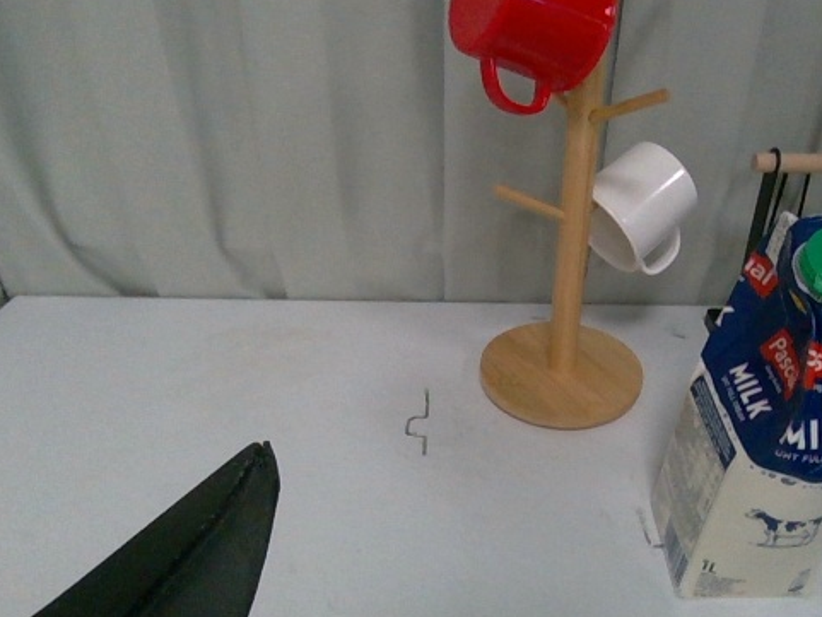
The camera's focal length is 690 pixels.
> Is the small white mug at x=643, y=193 under 10 cm across?
Yes
> Toward the small white mug at x=643, y=193, does the red mug at x=534, y=9 need to move up or down in the image?
Down
> From the camera's point of view, does the red mug at x=534, y=9 need to move closer or farther to get to the wooden mug tree?
Farther
